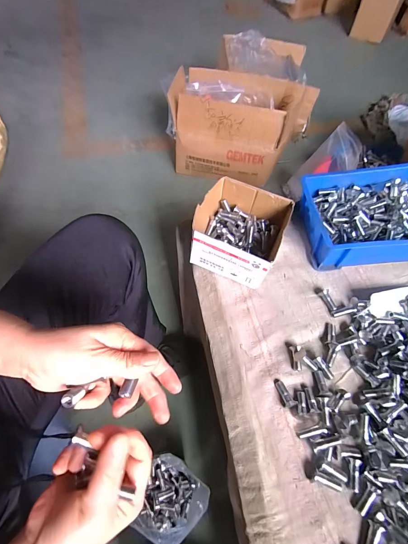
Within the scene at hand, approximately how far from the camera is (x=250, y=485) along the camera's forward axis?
343 mm

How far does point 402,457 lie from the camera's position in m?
0.348

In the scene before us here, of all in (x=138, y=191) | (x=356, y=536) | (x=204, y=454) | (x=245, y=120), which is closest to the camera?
(x=356, y=536)

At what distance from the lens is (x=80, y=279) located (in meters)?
0.373

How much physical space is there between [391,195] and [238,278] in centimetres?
33.4

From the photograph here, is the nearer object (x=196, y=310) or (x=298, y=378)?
(x=298, y=378)

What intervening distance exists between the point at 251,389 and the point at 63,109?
153.3 centimetres

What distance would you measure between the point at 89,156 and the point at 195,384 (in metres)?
1.010

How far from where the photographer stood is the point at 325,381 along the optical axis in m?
0.413

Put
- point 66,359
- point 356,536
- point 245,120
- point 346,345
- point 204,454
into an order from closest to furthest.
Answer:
point 66,359 → point 356,536 → point 346,345 → point 204,454 → point 245,120

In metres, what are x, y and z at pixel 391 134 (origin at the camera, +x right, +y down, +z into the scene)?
(0.824, -0.602, 1.332)

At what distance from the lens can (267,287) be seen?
0.496 metres

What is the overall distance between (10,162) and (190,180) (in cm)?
70.3

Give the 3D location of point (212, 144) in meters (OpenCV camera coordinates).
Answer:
(0.026, -0.428, 0.997)

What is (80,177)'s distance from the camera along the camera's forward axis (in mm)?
1065

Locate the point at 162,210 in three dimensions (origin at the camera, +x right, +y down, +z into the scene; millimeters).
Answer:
(-146, -208, 995)

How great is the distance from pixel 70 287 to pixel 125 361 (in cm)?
19.0

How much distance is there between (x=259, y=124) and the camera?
0.939 metres

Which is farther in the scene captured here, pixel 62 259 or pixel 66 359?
pixel 62 259

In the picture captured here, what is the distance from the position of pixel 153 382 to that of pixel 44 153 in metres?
1.266

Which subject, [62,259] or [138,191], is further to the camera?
[138,191]

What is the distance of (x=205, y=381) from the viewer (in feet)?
2.188

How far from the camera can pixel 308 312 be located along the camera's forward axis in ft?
1.561
